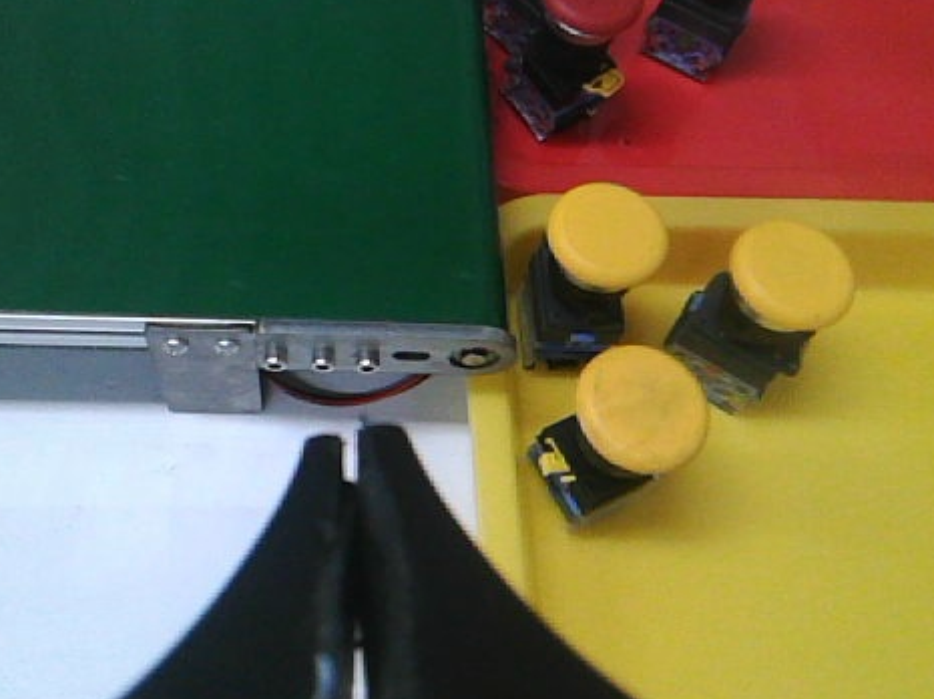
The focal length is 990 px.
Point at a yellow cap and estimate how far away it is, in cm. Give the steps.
Position in the image: (605, 231)
Endpoints: (563, 195), (646, 277)
Span in pixels = sqrt((646 - 563)^2 + (277 - 195)^2) = 117 px
Real span ≈ 3.7 cm
Depth = focal length * real span / span in pixels = 990 * 3.7 / 117 = 31.3 cm
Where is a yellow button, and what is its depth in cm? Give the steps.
Position in the image: (792, 276)
Endpoints: (732, 276), (852, 276)
Span in pixels = 852 - 732 = 120 px
Real span ≈ 3.6 cm
Depth = focal length * real span / span in pixels = 990 * 3.6 / 120 = 29.7 cm
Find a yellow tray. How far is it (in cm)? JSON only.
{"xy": [792, 591], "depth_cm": 33.1}
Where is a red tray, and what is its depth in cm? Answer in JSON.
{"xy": [856, 89], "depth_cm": 44.4}
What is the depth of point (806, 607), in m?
0.328
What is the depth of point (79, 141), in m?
0.328
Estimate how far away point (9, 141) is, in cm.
32.6
